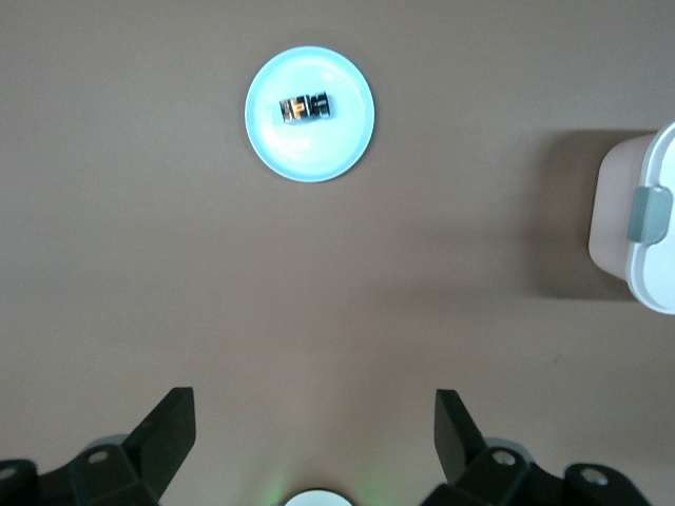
The spot at x=315, y=413 is at a depth of 69.3 centimeters.
Of the spot at x=37, y=431 and the spot at x=142, y=130, the camera is farther from the spot at x=37, y=431.
The camera depth at the spot at x=516, y=388 is 67.7 centimeters.
From the viewpoint of this photo, the spot at x=484, y=284 is 64.4 centimeters away.
The distance from the camera to the spot at x=77, y=128 is 61.0 centimeters.
The Euclidean distance from the spot at x=315, y=413 to the spot at x=37, y=431 measures 49.3 centimeters.
From the spot at x=142, y=130 to the spot at x=484, y=284 it is 57.4 centimeters.
The spot at x=44, y=66 is at a depth of 59.4 centimeters.
